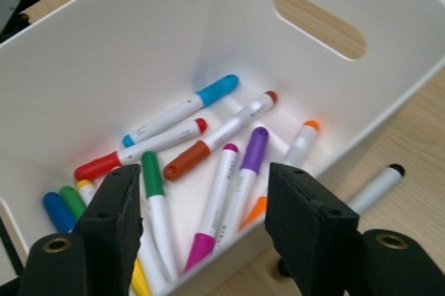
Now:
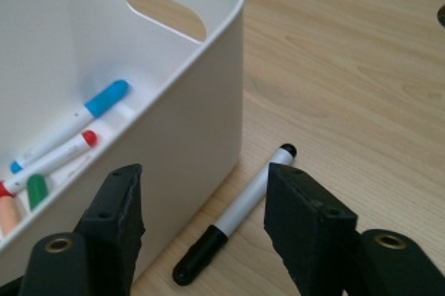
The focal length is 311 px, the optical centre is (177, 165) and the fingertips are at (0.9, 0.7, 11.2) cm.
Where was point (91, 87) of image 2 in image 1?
[203, 78]
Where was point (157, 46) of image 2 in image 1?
[289, 51]
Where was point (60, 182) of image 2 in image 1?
[168, 162]
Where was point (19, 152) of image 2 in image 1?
[131, 129]
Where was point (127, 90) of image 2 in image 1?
[237, 85]
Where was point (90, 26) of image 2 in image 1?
[224, 22]
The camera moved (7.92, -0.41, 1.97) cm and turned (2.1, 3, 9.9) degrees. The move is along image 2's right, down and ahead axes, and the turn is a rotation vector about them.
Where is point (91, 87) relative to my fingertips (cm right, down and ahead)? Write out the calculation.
In image 1: (203, 78)
Lens distortion: small
Corrected for the turn = (203, 78) rotated by (-2.1, -3, -9.9) degrees = (172, 89)
Disparity in x = 172 - 91 = 81 px
Pixels from centre = 172 - 177 = -5 px
Depth = (focal length * move right - pixels from centre * move ahead) / disparity = (311 * 7.92 - (-5) * 1.97) / 81 = (2463.12 - (-9.85)) / 81 = 2472.97 / 81 = 30.5 cm
Right of the camera = (x - centre x) * depth / focal length = (91 - 177) * 30.5 / 311 = -8.4 cm
Down from the camera = (y - centre y) * depth / focal length = (87 - 165) * 30.5 / 311 = -7.6 cm
From the fingertips = (right, down, depth) - fingertips = (-8.4, -7.6, 30.5) - (0.9, 0.7, 11.2) = (-9.3, -8.3, 19.3) cm
Between the fingers? no
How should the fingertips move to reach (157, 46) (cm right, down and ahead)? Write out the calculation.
In image 1: (289, 51)
Lens distortion: small
Corrected for the turn = (289, 51) rotated by (-2.1, -3, -9.9) degrees = (250, 50)
Disparity in x = 250 - 157 = 93 px
Pixels from centre = 250 - 177 = 73 px
Depth = (focal length * move right - pixels from centre * move ahead) / disparity = (311 * 7.92 - 73 * 1.97) / 93 = (2463.12 - 143.81) / 93 = 2319.31 / 93 = 24.9 cm
Right of the camera = (x - centre x) * depth / focal length = (157 - 177) * 24.9 / 311 = -1.6 cm
Down from the camera = (y - centre y) * depth / focal length = (46 - 165) * 24.9 / 311 = -9.5 cm
From the fingertips = (right, down, depth) - fingertips = (-1.6, -9.5, 24.9) - (0.9, 0.7, 11.2) = (-2.5, -10.2, 13.7) cm
Between the fingers? no
